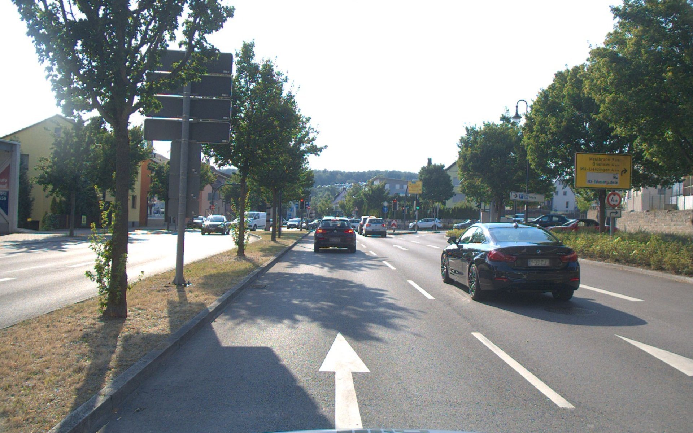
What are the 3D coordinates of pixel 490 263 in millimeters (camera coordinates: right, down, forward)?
(2338, 806, 9838)

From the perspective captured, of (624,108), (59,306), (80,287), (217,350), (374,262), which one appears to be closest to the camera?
(217,350)

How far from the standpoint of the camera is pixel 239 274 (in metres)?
13.5

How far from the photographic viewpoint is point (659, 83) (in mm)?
17679

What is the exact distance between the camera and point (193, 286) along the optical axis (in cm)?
1121

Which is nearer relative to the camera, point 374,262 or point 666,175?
point 374,262

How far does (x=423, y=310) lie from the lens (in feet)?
30.8

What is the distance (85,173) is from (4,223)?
583 cm

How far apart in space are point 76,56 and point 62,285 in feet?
20.9

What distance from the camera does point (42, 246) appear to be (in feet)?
86.5

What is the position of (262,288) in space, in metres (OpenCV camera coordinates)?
(-1.84, 1.48, 12.04)

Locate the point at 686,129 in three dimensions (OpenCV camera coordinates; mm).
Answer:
(9241, -2199, 16100)

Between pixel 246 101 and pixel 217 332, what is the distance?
1187 centimetres

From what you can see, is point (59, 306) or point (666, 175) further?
point (666, 175)

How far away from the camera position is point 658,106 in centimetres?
1609

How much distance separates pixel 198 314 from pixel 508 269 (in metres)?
5.00

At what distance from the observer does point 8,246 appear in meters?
25.6

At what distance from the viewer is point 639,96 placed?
649 inches

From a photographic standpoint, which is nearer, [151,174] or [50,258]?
[50,258]

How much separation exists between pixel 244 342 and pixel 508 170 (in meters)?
30.6

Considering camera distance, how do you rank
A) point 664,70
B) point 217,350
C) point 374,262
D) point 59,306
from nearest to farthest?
point 217,350 < point 59,306 < point 664,70 < point 374,262

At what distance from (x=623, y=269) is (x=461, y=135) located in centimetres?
2244

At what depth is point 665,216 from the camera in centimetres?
4668
